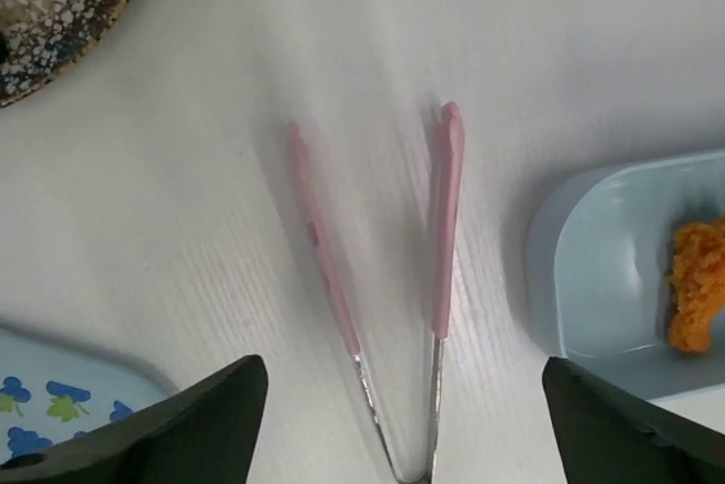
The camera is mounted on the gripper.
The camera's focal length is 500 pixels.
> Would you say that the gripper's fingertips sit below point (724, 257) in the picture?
Yes.
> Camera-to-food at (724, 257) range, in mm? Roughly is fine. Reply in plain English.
It's 211 mm away.
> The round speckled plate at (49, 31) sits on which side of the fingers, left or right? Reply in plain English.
I'm going with left.
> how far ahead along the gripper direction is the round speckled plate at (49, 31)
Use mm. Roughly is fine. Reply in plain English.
108 mm in the pointing direction.
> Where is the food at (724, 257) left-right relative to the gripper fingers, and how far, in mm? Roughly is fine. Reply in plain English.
Around 132 mm right.
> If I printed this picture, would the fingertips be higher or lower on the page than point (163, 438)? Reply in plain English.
The fingertips are higher in the picture.
